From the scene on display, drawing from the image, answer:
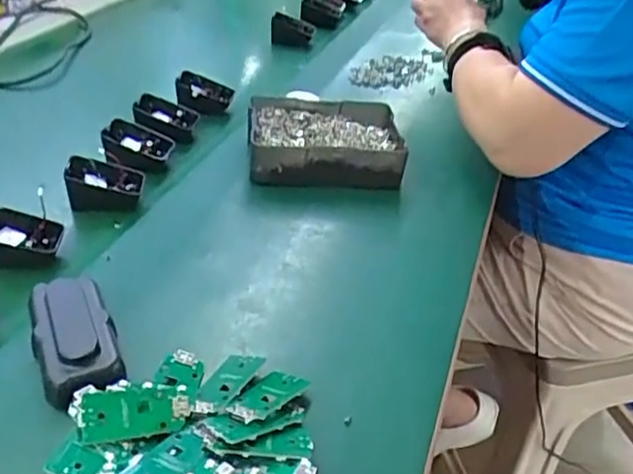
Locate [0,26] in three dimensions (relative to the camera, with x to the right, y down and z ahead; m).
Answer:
(-0.485, -0.323, 0.972)

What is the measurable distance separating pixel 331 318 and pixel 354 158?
19.5cm

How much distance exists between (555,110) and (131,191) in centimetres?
42.3

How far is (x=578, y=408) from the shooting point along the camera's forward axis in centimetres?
85.2

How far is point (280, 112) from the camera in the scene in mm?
709

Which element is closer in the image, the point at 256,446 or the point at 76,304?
the point at 256,446

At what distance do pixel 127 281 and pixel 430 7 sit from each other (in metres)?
0.542

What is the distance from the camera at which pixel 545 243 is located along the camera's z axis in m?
0.780

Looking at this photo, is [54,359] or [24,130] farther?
[24,130]

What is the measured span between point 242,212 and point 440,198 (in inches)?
8.62

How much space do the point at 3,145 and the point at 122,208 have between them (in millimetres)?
378

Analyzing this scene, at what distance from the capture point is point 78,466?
0.357 m

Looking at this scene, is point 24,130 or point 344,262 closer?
point 344,262

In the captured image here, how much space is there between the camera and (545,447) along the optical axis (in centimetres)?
87.5

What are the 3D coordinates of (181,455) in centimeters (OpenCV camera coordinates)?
(-7.9, 12.9, 37.3)

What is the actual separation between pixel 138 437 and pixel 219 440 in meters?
0.052

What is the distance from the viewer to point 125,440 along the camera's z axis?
37.9cm

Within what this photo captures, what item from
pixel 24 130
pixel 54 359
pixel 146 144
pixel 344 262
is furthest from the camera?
pixel 24 130

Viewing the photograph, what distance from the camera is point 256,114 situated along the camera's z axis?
682 millimetres

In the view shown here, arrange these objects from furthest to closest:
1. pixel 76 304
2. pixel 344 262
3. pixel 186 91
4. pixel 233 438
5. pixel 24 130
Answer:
pixel 24 130
pixel 186 91
pixel 344 262
pixel 76 304
pixel 233 438

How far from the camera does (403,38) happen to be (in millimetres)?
1151

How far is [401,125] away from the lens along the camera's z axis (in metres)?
0.769

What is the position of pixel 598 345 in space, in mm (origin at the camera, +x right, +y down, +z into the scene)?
(346, 133, 776)
